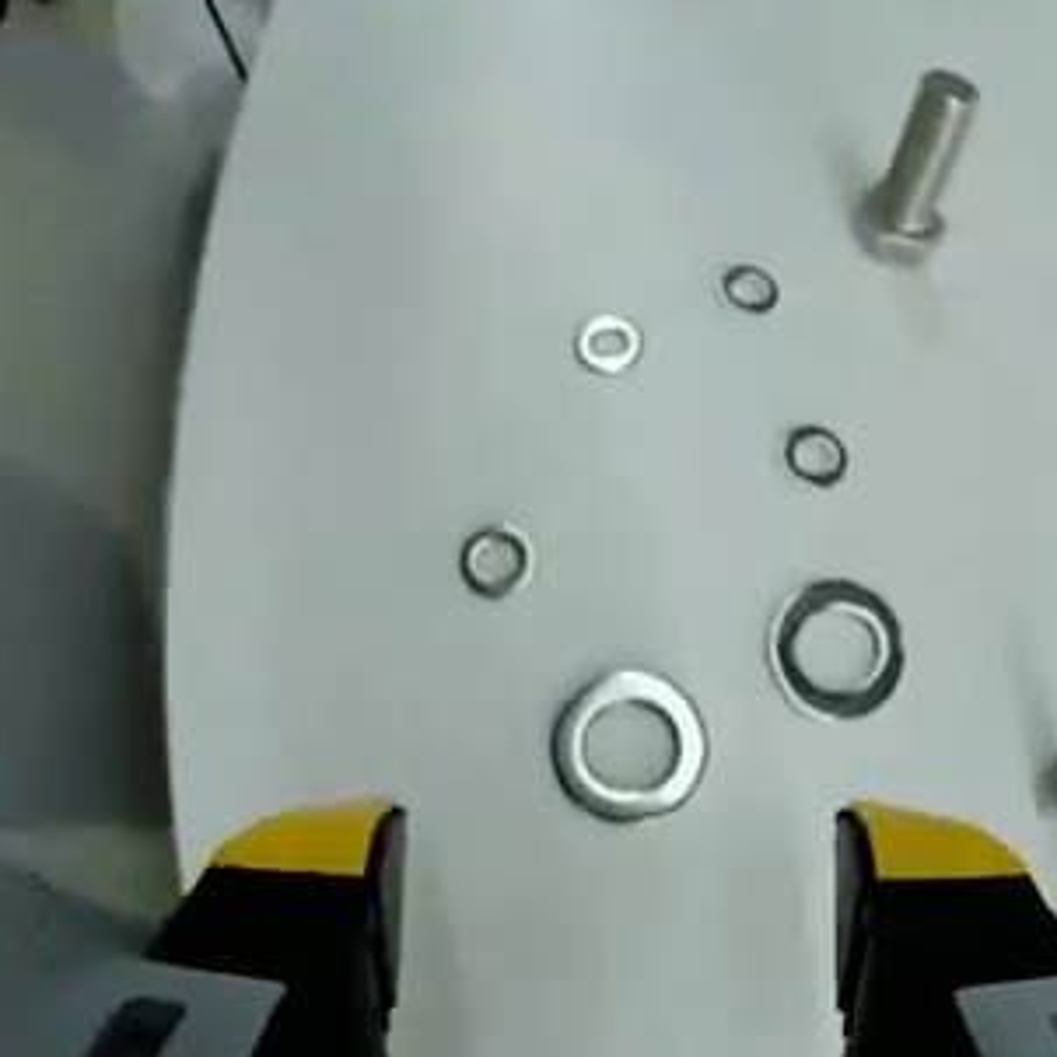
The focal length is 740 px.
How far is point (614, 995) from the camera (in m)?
0.141
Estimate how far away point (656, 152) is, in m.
0.252
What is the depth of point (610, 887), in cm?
15.3
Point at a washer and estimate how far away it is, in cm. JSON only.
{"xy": [642, 687], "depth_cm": 17.2}
